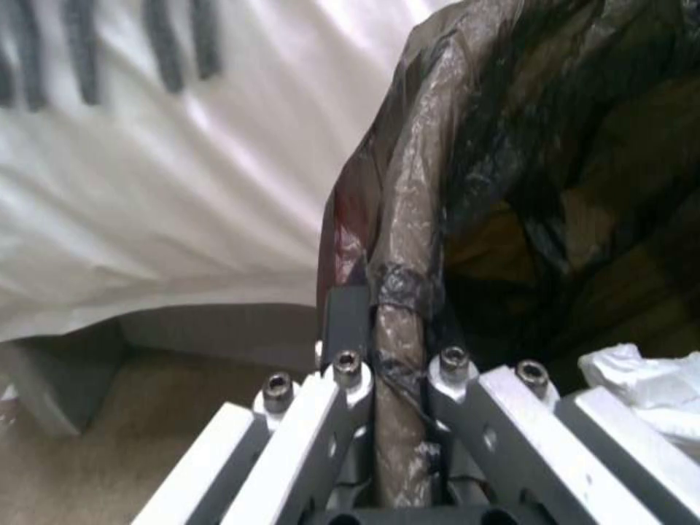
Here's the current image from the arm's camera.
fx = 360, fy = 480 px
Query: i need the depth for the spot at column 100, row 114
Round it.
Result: The camera is 29 cm from the spot at column 100, row 114.
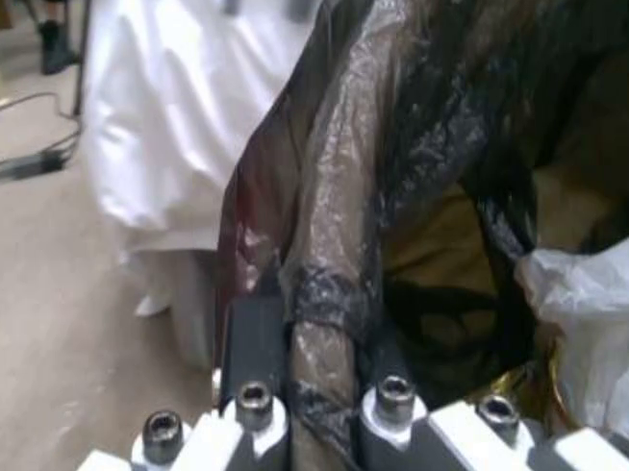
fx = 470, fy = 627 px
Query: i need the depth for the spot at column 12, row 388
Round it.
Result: The camera is 61 cm from the spot at column 12, row 388.
